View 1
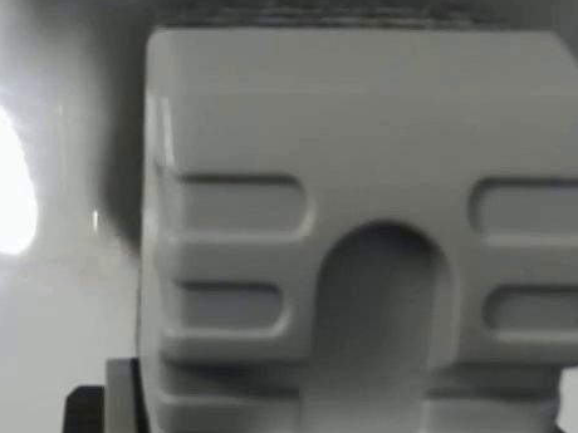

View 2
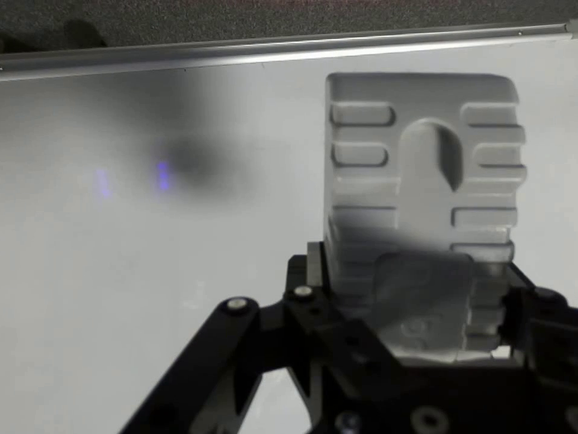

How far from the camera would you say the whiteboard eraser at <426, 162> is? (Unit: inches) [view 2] The camera is 4.7 inches from the whiteboard eraser at <426, 162>.
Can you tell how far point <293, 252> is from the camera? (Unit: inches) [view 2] 15.3 inches, roughly.
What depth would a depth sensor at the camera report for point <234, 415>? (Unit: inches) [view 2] Maybe 4.0 inches.
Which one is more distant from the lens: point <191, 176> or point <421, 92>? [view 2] Point <191, 176> is the farther one.
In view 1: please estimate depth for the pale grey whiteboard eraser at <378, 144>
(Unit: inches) 4.4 inches from the camera.
